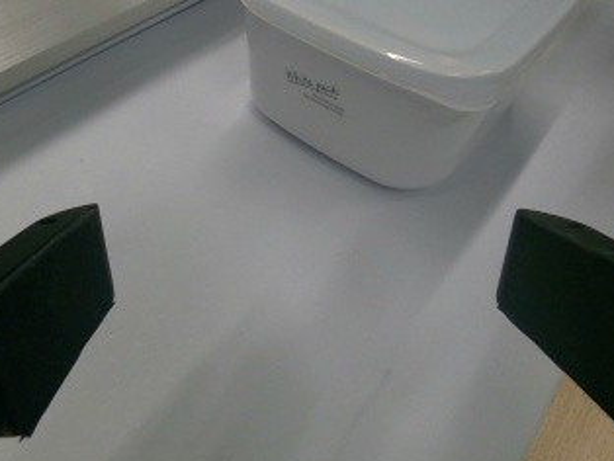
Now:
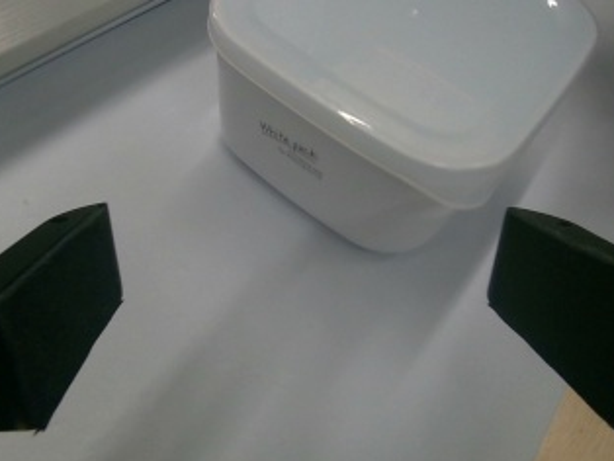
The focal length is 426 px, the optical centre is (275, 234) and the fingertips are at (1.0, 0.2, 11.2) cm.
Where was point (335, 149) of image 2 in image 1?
[354, 79]
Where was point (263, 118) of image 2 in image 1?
[288, 66]
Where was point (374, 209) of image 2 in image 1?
[394, 138]
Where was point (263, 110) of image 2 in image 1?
[287, 58]
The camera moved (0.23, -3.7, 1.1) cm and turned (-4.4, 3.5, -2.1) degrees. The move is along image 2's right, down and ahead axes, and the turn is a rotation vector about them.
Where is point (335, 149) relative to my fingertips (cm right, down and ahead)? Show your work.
Match in image 1: (354, 79)
Lens distortion: small
Without the rotation = (354, 79) rotated by (4.4, -3.5, 2.1) degrees = (336, 45)
Shift in y = 45 - 149 = -104 px
Pixels from centre = 45 - 234 = -189 px
Depth = (focal length * move down - pixels from centre * move ahead) / shift = (426 * (-3.7) - (-189) * 1.1) / (-104) = (-1576.2 - (-207.9)) / (-104) = -1368.3 / (-104) = 13.2 cm
Right of the camera = (x - centre x) * depth / focal length = (335 - 275) * 13.2 / 426 = 1.9 cm
Down from the camera = (y - centre y) * depth / focal length = (149 - 234) * 13.2 / 426 = -2.6 cm
Offset = (right, down, depth) - fingertips = (1.9, -2.6, 13.2) - (1.0, 0.2, 11.2) = (0.9, -2.8, 2.0) cm
Between the fingers? no
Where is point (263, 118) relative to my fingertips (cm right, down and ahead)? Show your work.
Match in image 1: (288, 66)
Lens distortion: small
Without the rotation = (288, 66) rotated by (4.4, -3.5, 2.1) degrees = (269, 27)
Shift in y = 27 - 118 = -91 px
Pixels from centre = 27 - 234 = -207 px
Depth = (focal length * move down - pixels from centre * move ahead) / shift = (426 * (-3.7) - (-207) * 1.1) / (-91) = (-1576.2 - (-227.7)) / (-91) = -1348.5 / (-91) = 14.8 cm
Right of the camera = (x - centre x) * depth / focal length = (263 - 275) * 14.8 / 426 = -0.4 cm
Down from the camera = (y - centre y) * depth / focal length = (118 - 234) * 14.8 / 426 = -4.0 cm
Offset = (right, down, depth) - fingertips = (-0.4, -4.0, 14.8) - (1.0, 0.2, 11.2) = (-1.4, -4.2, 3.6) cm
Between the fingers? no
